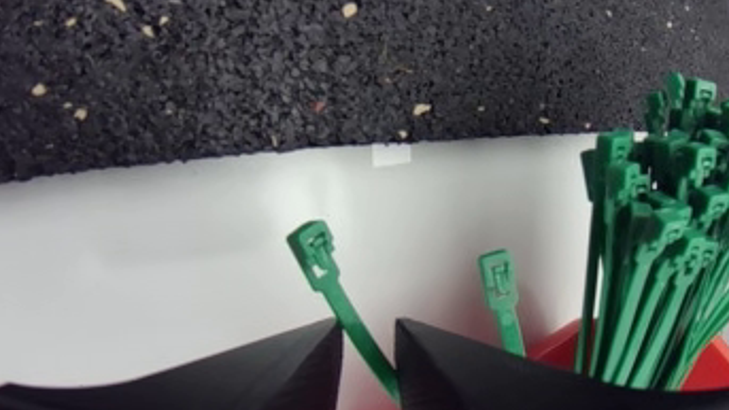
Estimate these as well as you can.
<question>Report the point-to-point distance between point 145,349 and point 434,243.
A) 6.1 cm
B) 10.7 cm
C) 18.5 cm</question>
<answer>B</answer>
<question>Can you see whether point 30,88 or point 466,177 is farther from the camera?
A) point 30,88
B) point 466,177</question>
<answer>B</answer>
<question>Tell me which of point 37,236 and point 415,198 is more distant from the lens.
A) point 415,198
B) point 37,236</question>
<answer>A</answer>
<question>Is distance camera to point 145,349 smaller than 33 cm?
A) No
B) Yes</question>
<answer>B</answer>
<question>Which would the camera see as farther away: point 434,243 or point 175,211?
A) point 434,243
B) point 175,211</question>
<answer>A</answer>
<question>What's the as-the-crow-flies distance from point 175,211 to point 37,236?
A) 2.4 cm
B) 1.4 cm
C) 0.8 cm
D) 4.2 cm</question>
<answer>D</answer>
